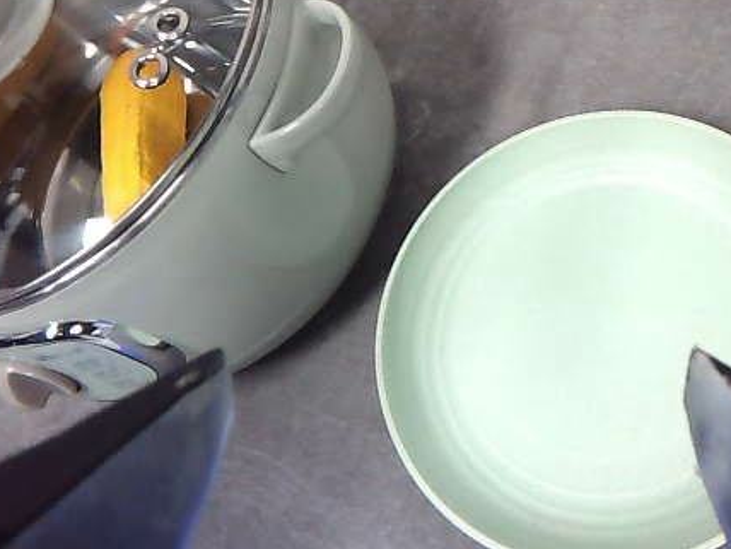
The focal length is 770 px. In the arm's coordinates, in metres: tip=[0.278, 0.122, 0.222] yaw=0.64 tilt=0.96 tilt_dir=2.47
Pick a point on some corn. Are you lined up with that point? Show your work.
Corn: pixel (140, 125)
Going straight down, the gripper lands at: (634, 544)
Error right in the image ≈ -0.205 m
Error up in the image ≈ 0.188 m
Image right, in the arm's axes = (cos(yaw), sin(yaw)) = (cos(0.64), sin(0.64)) = (0.802, 0.597)
Image up, in the arm's axes = (-sin(yaw), cos(yaw)) = (-0.597, 0.802)
Move = error right * image right + error up * image up = -0.205 * (0.802, 0.597) + 0.188 * (-0.597, 0.802) = (-0.277, 0.028) m
New position = tip + move = (0.278, 0.122) + (-0.277, 0.028) = (0.001, 0.150) m
Distance to move = sqrt((-0.277)^2 + 0.028^2) = 0.278 m
Lined up (within 0.02 m)? 0.278 >= 0.02, so no
